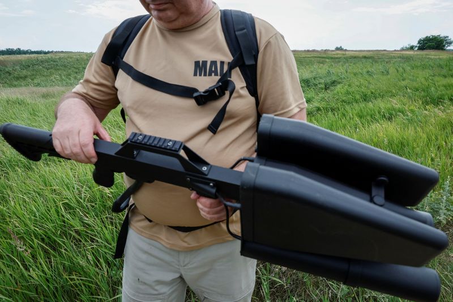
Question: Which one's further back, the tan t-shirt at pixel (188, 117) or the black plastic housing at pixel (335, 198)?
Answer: tan t-shirt

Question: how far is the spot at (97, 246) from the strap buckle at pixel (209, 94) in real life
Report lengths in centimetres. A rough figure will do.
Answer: 112

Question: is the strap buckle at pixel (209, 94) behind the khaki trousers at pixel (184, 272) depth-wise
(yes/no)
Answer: no

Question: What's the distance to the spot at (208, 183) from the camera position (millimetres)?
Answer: 942

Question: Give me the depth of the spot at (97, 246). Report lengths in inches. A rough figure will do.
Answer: 77

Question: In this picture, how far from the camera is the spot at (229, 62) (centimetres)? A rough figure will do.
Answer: 124

